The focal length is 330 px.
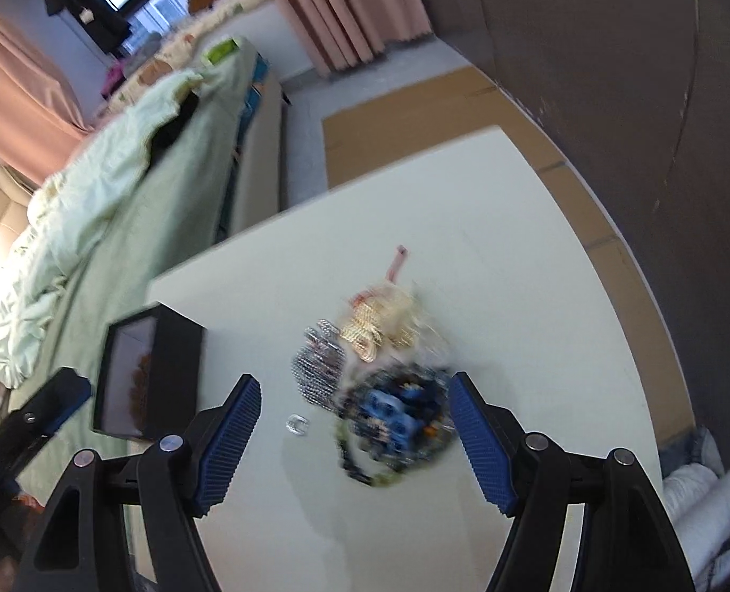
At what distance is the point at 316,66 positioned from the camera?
4.255 ft

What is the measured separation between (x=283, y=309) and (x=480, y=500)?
20.1 cm

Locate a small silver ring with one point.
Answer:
(296, 424)

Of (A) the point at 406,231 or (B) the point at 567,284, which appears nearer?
(B) the point at 567,284

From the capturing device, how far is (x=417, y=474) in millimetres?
168

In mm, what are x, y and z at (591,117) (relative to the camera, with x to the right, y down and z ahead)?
(503, -388, 509)

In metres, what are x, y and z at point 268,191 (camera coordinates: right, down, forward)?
(-0.270, -0.296, 0.861)

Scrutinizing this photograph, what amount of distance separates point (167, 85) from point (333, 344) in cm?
83.5

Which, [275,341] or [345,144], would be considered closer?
[275,341]

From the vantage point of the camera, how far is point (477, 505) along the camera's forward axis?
147mm

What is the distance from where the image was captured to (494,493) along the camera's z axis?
7.0 cm

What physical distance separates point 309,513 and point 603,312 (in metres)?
0.223

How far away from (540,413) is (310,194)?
0.998 m

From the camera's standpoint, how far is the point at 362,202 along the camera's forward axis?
27.7 centimetres

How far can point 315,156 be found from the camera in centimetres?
112.1

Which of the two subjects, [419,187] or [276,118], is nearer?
[419,187]

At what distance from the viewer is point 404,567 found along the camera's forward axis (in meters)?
0.142

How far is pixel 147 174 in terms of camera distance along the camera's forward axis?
24.07 inches
